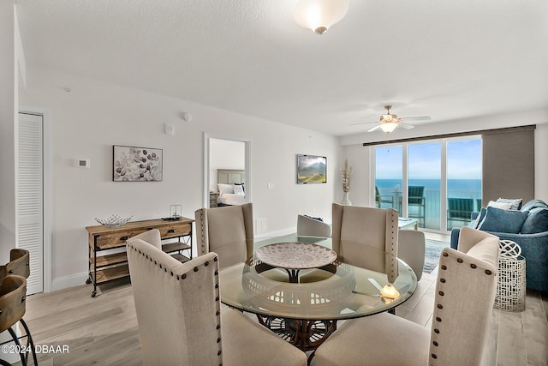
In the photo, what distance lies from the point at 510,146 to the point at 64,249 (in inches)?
271

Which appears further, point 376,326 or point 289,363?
point 376,326

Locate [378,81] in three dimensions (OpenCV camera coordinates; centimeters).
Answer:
(123, -121, 296)

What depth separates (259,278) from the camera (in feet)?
5.49

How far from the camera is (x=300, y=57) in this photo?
7.80 ft

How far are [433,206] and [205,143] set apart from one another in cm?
513

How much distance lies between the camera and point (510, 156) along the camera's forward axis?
4.43 m

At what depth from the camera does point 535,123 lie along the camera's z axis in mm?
4152

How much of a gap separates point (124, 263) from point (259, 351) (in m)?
2.58

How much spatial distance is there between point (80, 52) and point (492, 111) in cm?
584

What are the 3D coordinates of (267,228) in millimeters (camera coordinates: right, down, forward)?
(-126, 893, 4910)

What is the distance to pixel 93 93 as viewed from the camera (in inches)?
116

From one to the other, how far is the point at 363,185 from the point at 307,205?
184 centimetres

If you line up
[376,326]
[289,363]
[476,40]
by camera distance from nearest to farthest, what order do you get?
1. [289,363]
2. [376,326]
3. [476,40]

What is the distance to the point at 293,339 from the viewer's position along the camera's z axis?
178 cm

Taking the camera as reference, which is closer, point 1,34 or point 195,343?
point 195,343

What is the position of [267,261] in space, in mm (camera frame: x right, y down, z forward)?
(-44, 545, 1727)

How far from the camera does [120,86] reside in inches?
123

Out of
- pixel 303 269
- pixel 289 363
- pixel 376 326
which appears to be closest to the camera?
pixel 289 363

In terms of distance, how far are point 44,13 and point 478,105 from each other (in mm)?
5308

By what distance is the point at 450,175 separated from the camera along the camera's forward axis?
539 centimetres

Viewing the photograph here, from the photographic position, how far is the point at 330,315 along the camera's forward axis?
1182 mm
